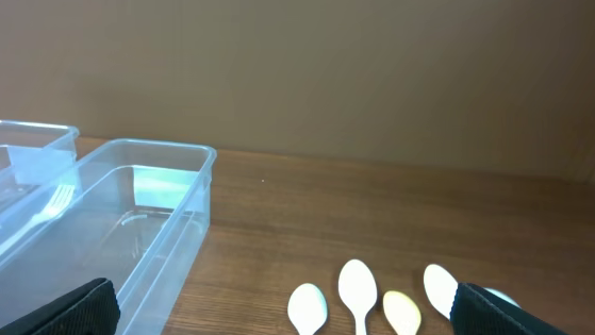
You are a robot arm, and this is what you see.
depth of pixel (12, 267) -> ~12.3 in
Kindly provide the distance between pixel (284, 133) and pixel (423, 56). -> ~10.1 in
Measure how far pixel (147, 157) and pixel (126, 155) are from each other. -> ~1.0 in
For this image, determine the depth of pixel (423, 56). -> ~21.6 in
